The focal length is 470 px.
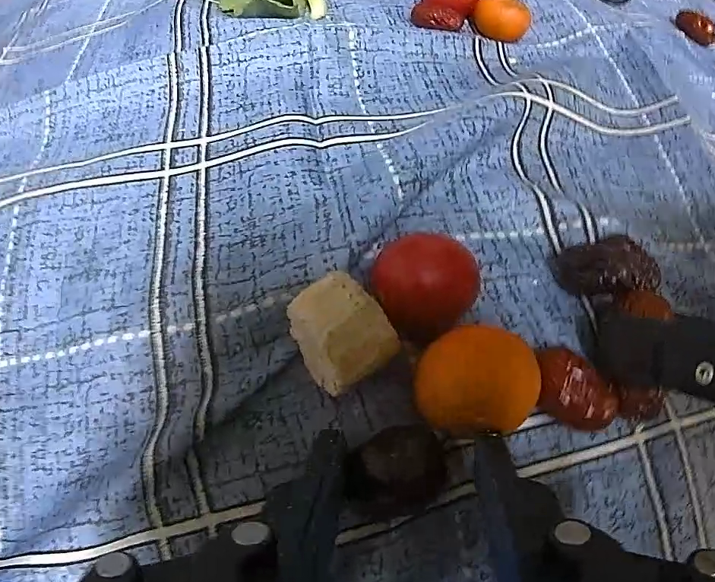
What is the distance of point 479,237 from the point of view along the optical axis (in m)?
0.163

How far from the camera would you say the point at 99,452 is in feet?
0.391

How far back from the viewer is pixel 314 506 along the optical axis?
0.285ft

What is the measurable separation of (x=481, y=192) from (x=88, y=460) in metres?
0.166

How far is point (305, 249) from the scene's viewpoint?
0.153 meters

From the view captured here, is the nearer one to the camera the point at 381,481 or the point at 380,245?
the point at 381,481

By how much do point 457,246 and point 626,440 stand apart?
0.085m

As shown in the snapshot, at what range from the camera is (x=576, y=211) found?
17.0 centimetres

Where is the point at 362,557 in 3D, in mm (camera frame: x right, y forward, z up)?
(0, 110, -70)

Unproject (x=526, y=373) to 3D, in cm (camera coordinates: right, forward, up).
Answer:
(4.3, 11.3, -2.1)

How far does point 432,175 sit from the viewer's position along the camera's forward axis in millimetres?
162

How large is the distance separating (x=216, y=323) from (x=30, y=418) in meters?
0.074

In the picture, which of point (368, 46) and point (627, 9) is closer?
point (368, 46)

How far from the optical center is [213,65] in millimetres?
201

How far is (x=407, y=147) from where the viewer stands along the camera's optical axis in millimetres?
163

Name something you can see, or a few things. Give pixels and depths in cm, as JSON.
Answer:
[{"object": "red tomato", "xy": [424, 282], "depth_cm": 12.9}, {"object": "blue checked tablecloth", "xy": [109, 175], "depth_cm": 17.0}, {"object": "tan cube", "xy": [340, 332], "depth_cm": 11.7}, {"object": "dark date", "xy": [396, 468], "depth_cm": 10.6}, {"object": "lone date", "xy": [697, 27], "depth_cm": 28.3}]

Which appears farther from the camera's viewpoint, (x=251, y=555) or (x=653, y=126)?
(x=653, y=126)

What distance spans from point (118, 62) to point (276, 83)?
0.321ft
